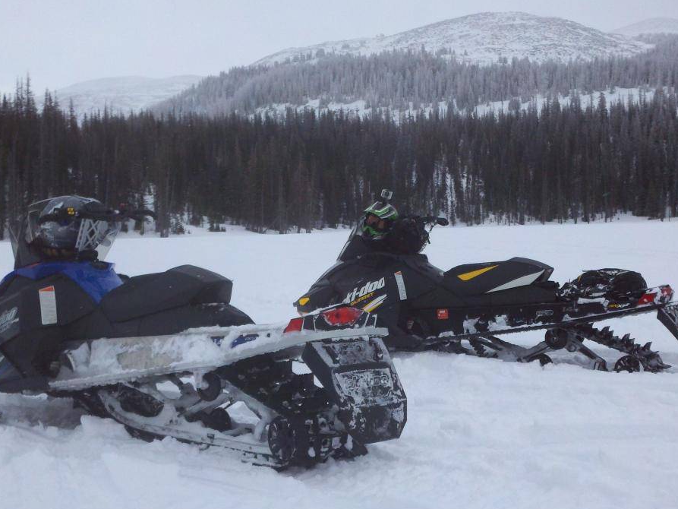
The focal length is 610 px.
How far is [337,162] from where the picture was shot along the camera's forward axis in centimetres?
6096

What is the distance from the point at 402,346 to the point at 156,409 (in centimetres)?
254

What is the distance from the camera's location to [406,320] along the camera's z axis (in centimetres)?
556

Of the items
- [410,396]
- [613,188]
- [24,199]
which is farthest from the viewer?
[613,188]

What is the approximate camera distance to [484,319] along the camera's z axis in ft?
17.3

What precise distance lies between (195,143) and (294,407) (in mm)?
56393

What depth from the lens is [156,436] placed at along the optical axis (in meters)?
3.13

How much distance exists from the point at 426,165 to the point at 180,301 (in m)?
63.7

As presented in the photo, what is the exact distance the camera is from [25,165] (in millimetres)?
40980

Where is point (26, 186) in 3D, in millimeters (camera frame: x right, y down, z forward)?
(-20936, -4566, 40903)

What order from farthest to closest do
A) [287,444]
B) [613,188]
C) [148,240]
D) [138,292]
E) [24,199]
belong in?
[613,188] → [24,199] → [148,240] → [138,292] → [287,444]

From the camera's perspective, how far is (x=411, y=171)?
6590 cm

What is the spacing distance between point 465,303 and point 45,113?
174 ft

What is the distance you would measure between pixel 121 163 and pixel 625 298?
46.9 metres

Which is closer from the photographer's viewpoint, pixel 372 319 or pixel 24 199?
pixel 372 319

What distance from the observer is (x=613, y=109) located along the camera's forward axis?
6916 centimetres

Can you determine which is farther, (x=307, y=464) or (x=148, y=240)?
(x=148, y=240)

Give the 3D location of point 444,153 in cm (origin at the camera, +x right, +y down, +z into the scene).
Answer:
(1142, -1089, 6621)

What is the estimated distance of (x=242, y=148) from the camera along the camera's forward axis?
58608mm

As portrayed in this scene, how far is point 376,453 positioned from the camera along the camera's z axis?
2946mm

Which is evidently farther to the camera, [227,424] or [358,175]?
[358,175]

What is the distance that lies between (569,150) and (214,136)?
3530cm

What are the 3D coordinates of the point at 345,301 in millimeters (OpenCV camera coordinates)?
(63, 426, 5607)
